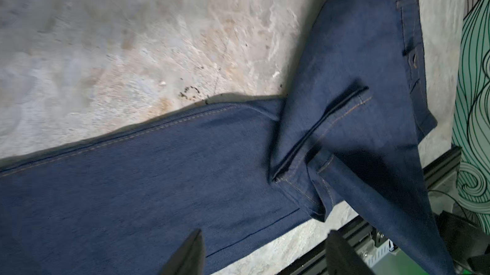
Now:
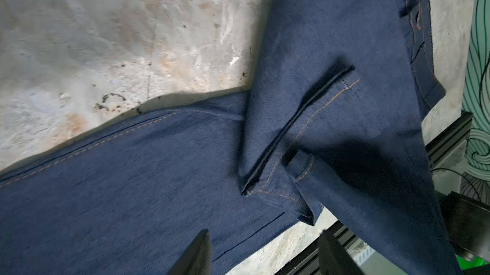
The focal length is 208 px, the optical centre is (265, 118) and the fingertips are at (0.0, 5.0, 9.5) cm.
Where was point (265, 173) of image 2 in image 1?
[293, 164]
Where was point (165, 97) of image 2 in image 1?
[225, 95]
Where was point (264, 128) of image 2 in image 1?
[296, 127]
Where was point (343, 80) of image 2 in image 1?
[359, 96]
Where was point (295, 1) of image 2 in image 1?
[328, 36]
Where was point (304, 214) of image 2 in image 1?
[316, 211]
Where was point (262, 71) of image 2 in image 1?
[299, 83]
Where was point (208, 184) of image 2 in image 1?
[244, 170]
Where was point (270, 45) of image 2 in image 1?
[307, 65]
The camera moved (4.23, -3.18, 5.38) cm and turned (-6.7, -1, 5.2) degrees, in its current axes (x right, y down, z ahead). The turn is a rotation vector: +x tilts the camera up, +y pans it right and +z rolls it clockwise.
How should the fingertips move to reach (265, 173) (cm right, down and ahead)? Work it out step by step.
Same point in image 1: (293, 164)
Lens distortion: small
With the camera's turn undone = (293, 164) rotated by (6.7, 1, -5.2) degrees = (299, 136)
Parallax in y = 136 - 173 = -37 px
Pixels from centre = 136 - 118 = 18 px
Depth = (focal length × move down - pixels from centre × move ahead) / parallax = (208 × (-3.18) - 18 × 5.38) / (-37) = (-661.44 - 96.84) / (-37) = -758.28 / (-37) = 20.5 cm
Right of the camera ≈ 0.0 cm
Down from the camera ≈ 5.1 cm
Offset = (right, down, depth) - fingertips = (0.0, 5.1, 20.5) - (0.0, 5.0, 9.5) = (0.0, 0.1, 11.0) cm
Would the fingertips close on that exact spot? no
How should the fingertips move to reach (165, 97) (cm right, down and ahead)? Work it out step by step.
Same point in image 1: (225, 95)
Lens distortion: small
With the camera's turn undone = (225, 95) rotated by (6.7, 1, -5.2) degrees = (225, 74)
Parallax in x = 225 - 165 = 60 px
Pixels from centre = 225 - 265 = -40 px
Depth = (focal length × move right - pixels from centre × move ahead) / parallax = (208 × 4.23 - (-40) × 5.38) / 60 = (879.84 - (-215.2)) / 60 = 1095.04 / 60 = 18.3 cm
Right of the camera = (x - centre x) × depth / focal length = (165 - 265) × 18.3 / 208 = -8.8 cm
Down from the camera = (y - centre y) × depth / focal length = (97 - 118) × 18.3 / 208 = -1.8 cm
Offset = (right, down, depth) - fingertips = (-8.8, -1.8, 18.3) - (0.0, 5.0, 9.5) = (-8.8, -6.8, 8.8) cm
Would the fingertips close on that exact spot? no
